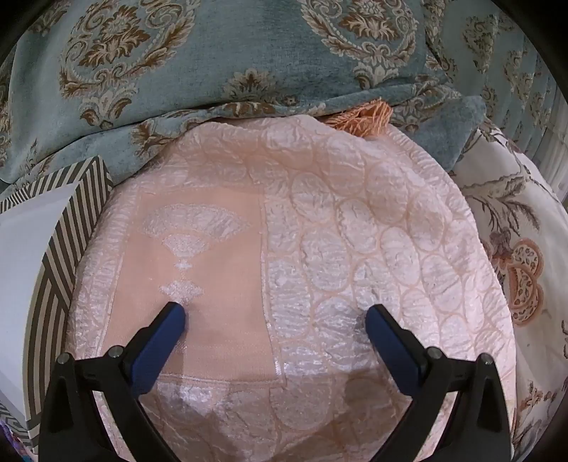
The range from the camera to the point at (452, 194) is 14 centimetres.
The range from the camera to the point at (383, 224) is 14 centimetres.
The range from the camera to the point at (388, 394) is 8 centimetres.
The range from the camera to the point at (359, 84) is 20 centimetres.
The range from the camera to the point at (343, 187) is 14 centimetres.
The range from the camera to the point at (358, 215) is 14 centimetres.
